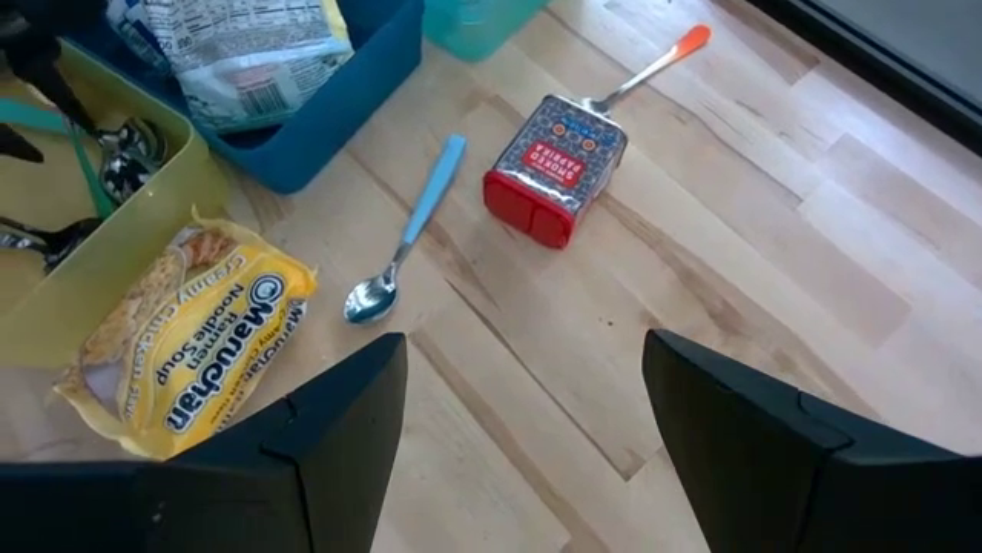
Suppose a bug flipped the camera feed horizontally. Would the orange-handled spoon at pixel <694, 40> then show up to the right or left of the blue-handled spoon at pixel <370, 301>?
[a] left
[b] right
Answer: a
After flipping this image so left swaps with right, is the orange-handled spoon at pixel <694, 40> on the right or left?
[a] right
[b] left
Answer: b
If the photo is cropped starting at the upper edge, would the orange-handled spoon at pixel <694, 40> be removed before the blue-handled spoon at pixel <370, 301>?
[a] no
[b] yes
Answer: b
